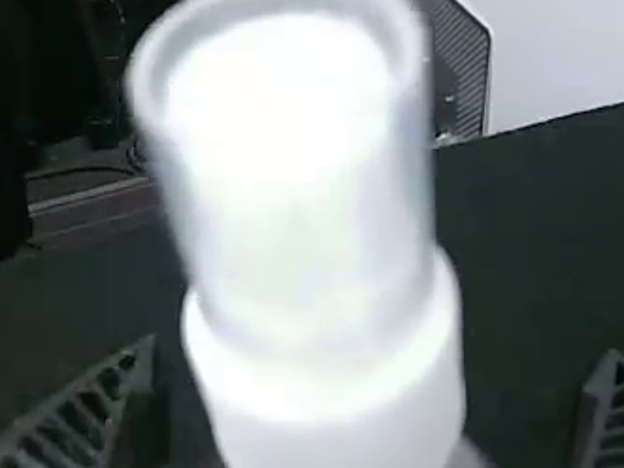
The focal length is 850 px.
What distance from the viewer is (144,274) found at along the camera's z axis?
0.241 metres

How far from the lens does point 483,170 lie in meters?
0.253

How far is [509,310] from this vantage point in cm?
22.1

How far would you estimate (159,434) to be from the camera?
0.121m

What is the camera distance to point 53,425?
10.5 centimetres

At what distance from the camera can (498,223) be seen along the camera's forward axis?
9.46 inches

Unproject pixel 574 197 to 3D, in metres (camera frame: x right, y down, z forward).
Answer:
(0.073, -0.010, 0.245)

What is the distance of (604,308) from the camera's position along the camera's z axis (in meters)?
0.219

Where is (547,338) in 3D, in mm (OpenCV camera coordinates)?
(57, 26, 214)

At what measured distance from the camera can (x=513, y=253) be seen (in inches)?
9.19

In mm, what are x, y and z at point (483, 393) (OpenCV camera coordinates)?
(40, 37, 204)

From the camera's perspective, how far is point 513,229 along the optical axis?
23.9 centimetres
